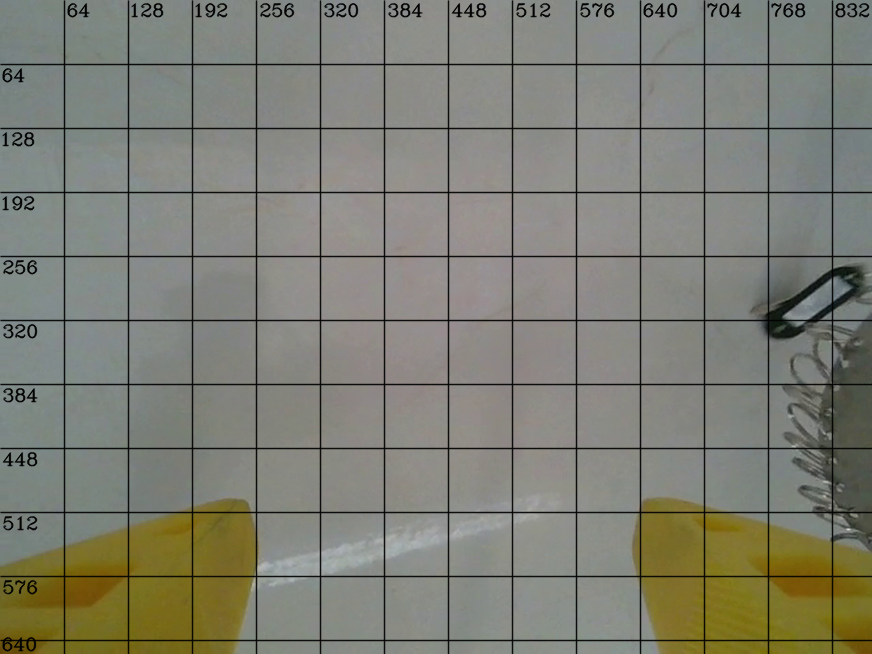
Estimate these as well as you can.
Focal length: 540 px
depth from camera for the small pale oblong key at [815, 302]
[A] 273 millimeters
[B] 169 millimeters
A
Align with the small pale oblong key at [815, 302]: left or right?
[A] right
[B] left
A
